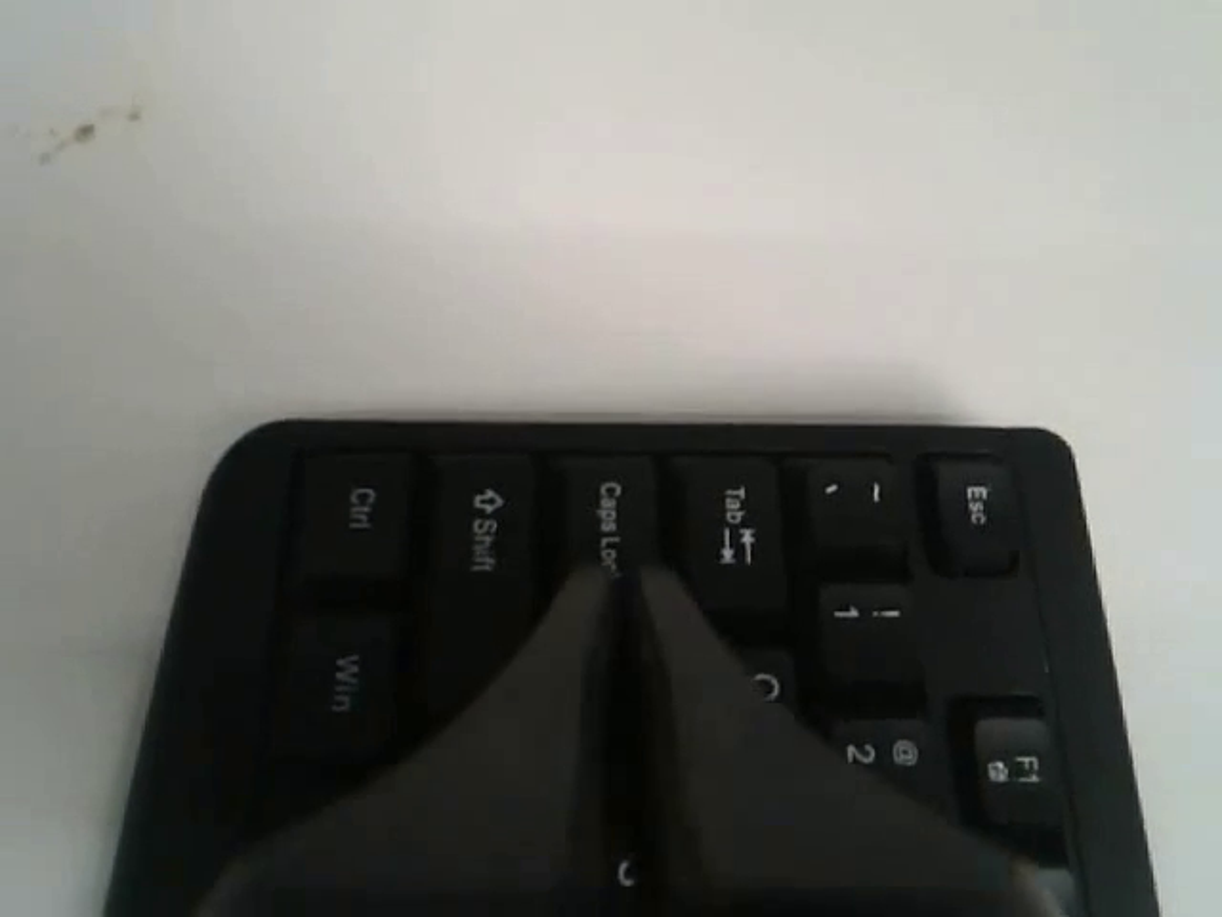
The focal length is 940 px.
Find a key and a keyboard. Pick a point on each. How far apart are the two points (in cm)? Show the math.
Key: at (732, 545), depth ≈ 14.2 cm
Keyboard: at (892, 574), depth ≈ 14.3 cm
Offset in the image plane ≈ 2.5 cm
Depth offset = 14.3 - 14.2 = 0.1 cm
Straight-line distance = √(offset in the image plane² + depth offset²) = √(2.5² + 0.1²) = 2.5 cm
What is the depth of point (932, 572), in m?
0.14
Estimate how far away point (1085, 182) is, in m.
0.20
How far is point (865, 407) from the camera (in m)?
0.17
